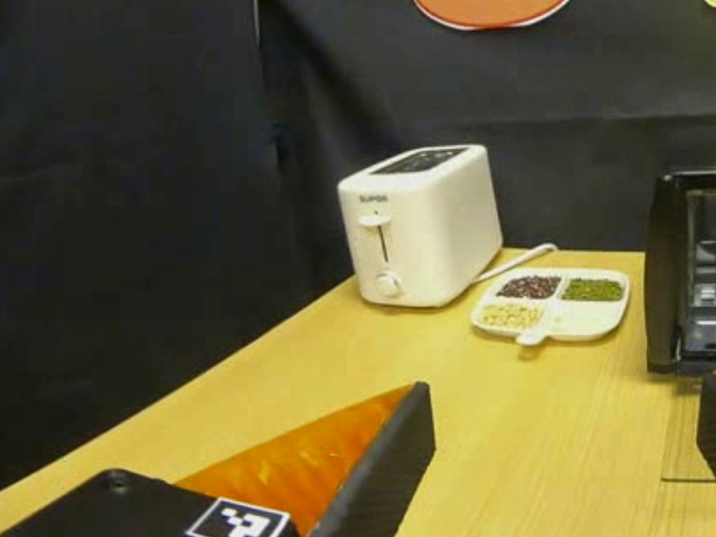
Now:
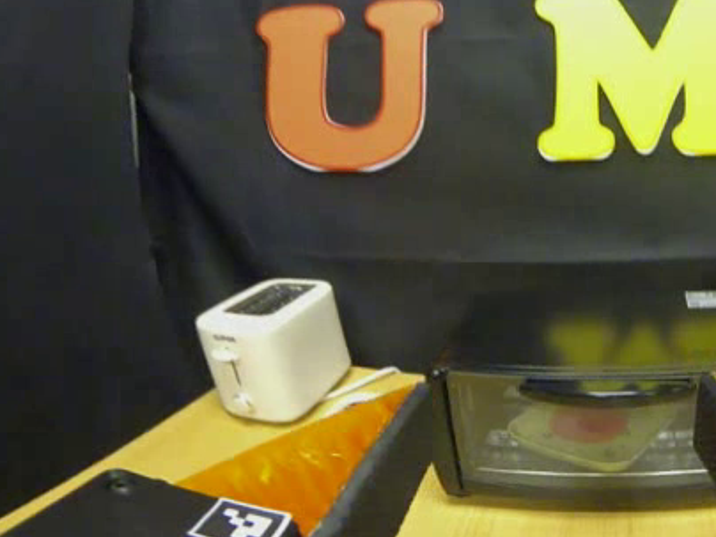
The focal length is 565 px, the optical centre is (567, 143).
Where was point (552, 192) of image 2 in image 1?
[715, 44]
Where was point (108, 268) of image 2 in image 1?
[224, 153]
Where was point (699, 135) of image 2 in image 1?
out of view
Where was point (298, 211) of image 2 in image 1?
[444, 75]
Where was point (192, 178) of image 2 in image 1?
[322, 54]
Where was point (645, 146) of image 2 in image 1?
out of view
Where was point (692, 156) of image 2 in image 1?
out of view
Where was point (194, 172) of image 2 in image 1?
[324, 48]
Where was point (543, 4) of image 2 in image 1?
out of view
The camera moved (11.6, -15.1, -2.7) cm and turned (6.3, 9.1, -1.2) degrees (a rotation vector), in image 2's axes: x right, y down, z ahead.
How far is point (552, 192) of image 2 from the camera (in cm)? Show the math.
Match in image 1: (715, 44)
Lens distortion: too large to triangulate
Depth ≈ 86.0 cm
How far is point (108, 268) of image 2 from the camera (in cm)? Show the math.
Match in image 1: (224, 153)
Lens distortion: too large to triangulate
Depth ≈ 68.7 cm
